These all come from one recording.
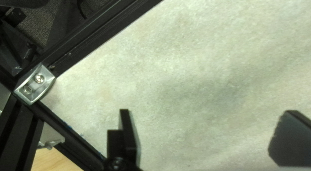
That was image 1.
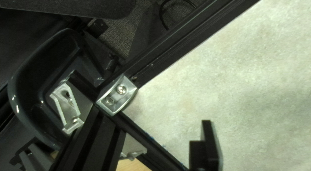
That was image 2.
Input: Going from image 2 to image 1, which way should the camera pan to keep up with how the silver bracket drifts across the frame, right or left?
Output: left
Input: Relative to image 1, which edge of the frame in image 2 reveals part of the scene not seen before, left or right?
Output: left
